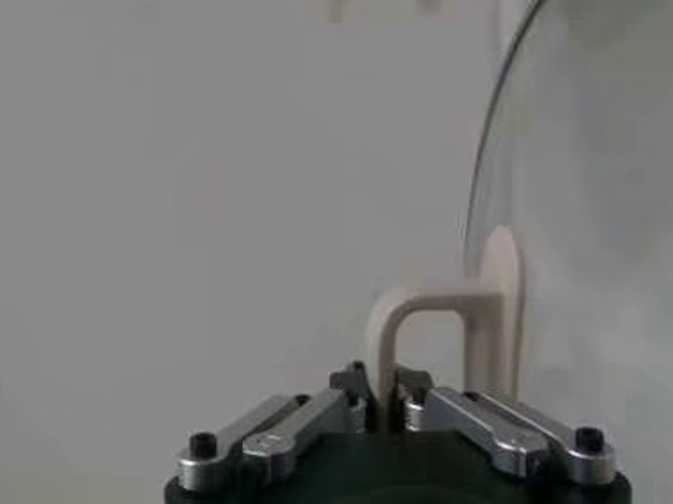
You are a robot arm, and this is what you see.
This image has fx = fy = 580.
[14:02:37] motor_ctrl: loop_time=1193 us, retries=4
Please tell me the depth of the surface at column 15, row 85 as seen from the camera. 60.8cm.
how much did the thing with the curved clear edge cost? can't tell from a photo
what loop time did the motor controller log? it logged a loop time of 1193 us.
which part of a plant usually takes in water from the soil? the roots
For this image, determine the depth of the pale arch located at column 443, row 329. 64.6cm.
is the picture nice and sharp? no, it's rather soft and a bit dim, with blurry detail in the background.
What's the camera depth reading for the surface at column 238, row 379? 63.6cm.
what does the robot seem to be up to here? it looks like the gripper is grasping, or about to grasp, a pale curved handle.
